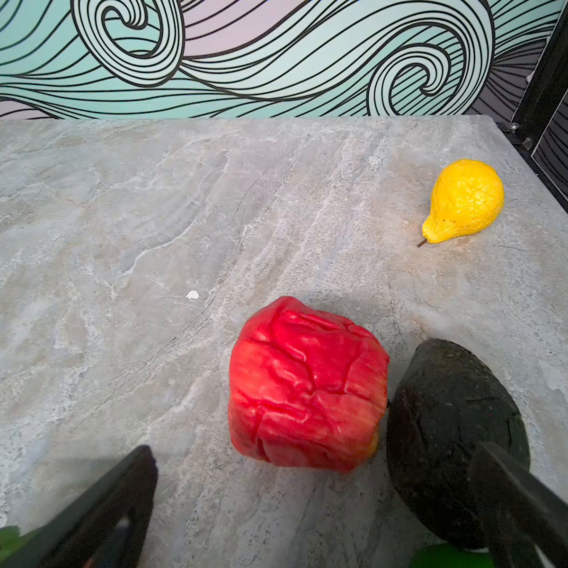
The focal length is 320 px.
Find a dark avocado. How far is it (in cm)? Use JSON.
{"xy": [453, 409], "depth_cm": 12.6}
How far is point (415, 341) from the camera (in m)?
0.205
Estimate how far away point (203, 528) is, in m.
0.145
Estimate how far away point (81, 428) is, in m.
0.170
